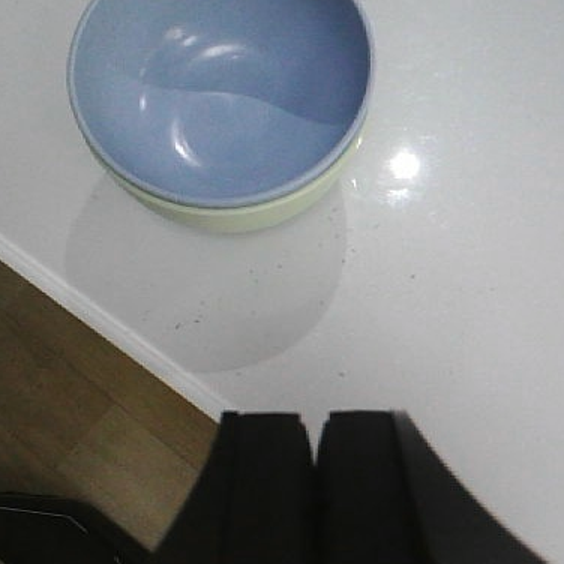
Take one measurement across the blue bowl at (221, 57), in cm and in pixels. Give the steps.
Real size ≈ 13.4 cm
Edge pixels: (69, 71), (371, 71)
Size in the image = 371 − 69 = 302 px
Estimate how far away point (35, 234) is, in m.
0.376
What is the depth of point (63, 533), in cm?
95.4
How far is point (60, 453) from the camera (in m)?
1.092
